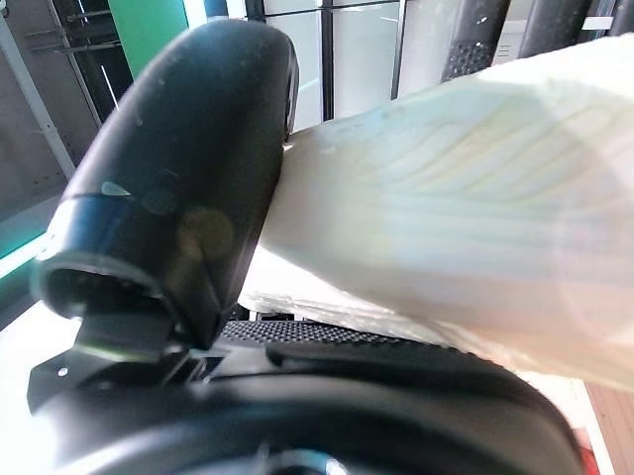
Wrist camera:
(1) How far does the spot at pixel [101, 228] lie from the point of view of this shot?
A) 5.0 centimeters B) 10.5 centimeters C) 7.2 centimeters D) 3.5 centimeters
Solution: A
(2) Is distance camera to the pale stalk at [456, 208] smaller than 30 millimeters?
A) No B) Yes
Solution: A
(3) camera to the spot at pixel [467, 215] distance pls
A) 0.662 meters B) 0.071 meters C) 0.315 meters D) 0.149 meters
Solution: B
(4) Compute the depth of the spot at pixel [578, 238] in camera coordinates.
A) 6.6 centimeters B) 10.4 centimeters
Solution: A
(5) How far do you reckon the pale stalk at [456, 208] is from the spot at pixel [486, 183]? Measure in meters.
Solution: 0.009 meters
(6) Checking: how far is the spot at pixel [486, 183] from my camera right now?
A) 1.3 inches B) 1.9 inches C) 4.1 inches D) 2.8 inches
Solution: D
